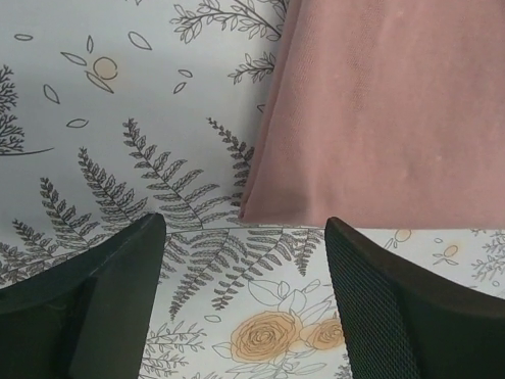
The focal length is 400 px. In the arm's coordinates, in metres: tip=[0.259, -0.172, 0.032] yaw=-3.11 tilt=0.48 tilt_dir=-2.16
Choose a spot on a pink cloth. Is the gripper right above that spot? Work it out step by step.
Pink cloth: at (421, 109)
Where the gripper would land: (228, 199)
Gap right in the image: about 0.076 m
Gap up in the image: about 0.036 m
Image right, in the arm's axes = (cos(yaw), sin(yaw)) = (cos(-3.11), sin(-3.11)) = (-1.000, -0.032)
Image up, in the arm's axes = (-sin(yaw), cos(yaw)) = (0.032, -1.000)
Move = gap right * image right + gap up * image up = 0.076 * (-1.000, -0.032) + 0.036 * (0.032, -1.000) = (-0.075, -0.038) m
Target = tip + move = (0.259, -0.172) + (-0.075, -0.038) = (0.184, -0.210) m
Length of the move = sqrt((-0.075)^2 + (-0.038)^2) = 0.084 m
Lined up (within 0.02 m)? 0.084 >= 0.02, so no
